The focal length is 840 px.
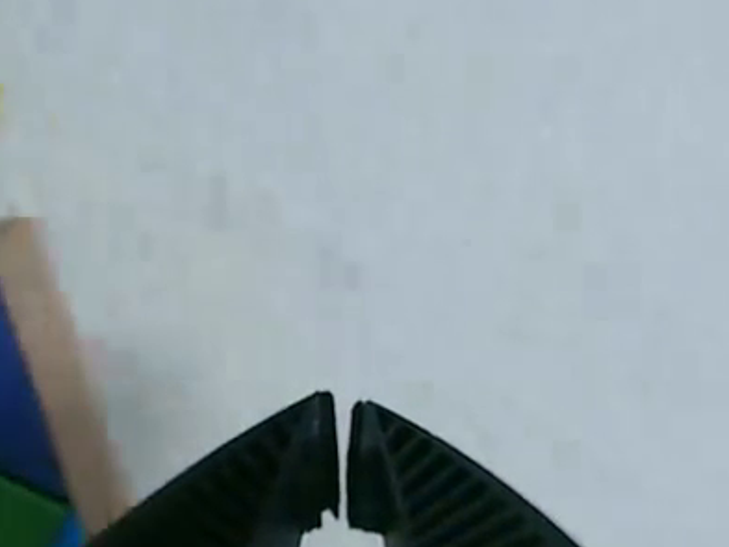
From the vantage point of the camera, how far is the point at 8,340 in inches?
6.72

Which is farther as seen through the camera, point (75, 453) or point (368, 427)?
point (75, 453)

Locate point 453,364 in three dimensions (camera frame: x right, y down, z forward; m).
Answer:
(0.020, 0.020, 0.185)

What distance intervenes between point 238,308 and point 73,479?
0.047 m

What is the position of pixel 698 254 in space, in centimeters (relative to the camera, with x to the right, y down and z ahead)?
(7.6, -0.4, 19.2)

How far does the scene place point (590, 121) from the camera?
193mm

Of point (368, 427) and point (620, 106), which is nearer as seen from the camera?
point (368, 427)

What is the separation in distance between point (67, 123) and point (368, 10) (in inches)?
2.79

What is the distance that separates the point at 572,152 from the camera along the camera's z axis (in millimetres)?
192

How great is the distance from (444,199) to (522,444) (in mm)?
57

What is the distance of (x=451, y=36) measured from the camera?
0.192 metres

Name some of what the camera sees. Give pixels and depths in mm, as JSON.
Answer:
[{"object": "tray", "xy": [62, 329], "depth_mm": 171}]

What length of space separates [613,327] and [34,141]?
0.436 ft

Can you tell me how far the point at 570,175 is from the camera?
0.192m

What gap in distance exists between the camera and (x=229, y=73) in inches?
7.28

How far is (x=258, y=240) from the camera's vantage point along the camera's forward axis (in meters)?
0.181

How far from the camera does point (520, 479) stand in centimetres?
18.6
